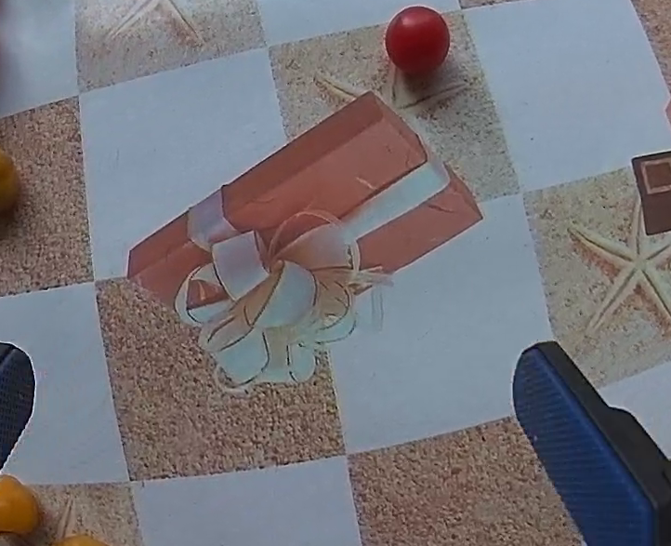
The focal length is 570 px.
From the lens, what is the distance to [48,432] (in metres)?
0.16

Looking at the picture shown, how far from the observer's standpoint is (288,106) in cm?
16.9

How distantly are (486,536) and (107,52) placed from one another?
198mm

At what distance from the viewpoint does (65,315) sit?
6.47 inches

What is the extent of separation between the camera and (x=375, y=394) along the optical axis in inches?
6.36

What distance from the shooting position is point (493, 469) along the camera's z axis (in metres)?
0.16

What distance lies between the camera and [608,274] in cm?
16.2

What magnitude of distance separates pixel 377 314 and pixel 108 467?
9.5 cm

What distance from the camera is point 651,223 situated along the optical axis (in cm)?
16.3

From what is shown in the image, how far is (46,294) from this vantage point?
16.5 centimetres

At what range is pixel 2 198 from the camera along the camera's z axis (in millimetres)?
158

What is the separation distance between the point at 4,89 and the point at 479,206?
6.59 inches

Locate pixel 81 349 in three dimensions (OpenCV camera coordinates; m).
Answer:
(-0.077, 0.026, 0.163)

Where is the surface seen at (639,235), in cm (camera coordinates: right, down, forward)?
(9.7, -0.8, 16.3)

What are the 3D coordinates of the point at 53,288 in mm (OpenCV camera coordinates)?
(-88, 7, 165)

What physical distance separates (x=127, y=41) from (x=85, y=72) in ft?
0.06

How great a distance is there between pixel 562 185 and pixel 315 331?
0.09 meters

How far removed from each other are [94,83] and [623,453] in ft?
0.59
